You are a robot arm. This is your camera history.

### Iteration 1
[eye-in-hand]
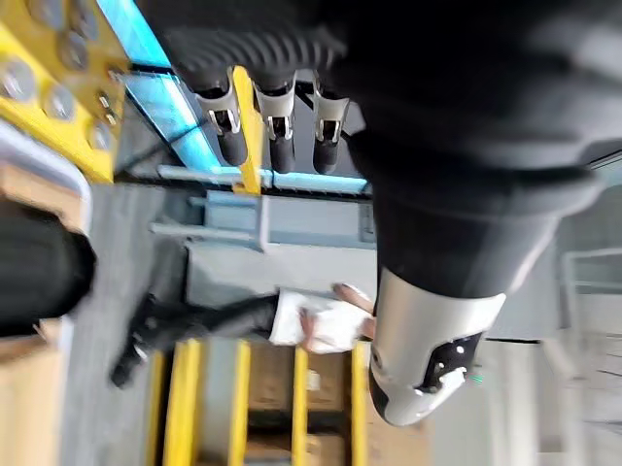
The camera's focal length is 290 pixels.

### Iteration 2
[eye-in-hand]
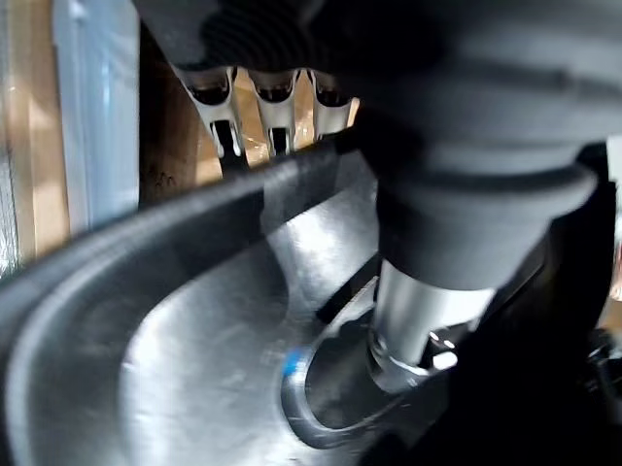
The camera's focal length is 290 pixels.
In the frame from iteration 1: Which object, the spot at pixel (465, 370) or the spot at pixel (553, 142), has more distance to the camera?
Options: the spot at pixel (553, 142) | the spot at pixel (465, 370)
the spot at pixel (465, 370)
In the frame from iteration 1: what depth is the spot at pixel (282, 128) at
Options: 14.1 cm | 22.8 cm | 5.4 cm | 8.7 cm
14.1 cm
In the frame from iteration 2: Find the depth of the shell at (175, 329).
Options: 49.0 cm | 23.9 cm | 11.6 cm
11.6 cm
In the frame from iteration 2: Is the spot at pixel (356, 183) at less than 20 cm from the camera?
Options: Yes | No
Yes
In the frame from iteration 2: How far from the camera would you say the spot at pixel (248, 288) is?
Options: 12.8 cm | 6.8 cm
12.8 cm
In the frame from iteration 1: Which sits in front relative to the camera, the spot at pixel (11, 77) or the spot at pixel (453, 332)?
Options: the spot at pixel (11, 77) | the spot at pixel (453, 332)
the spot at pixel (453, 332)
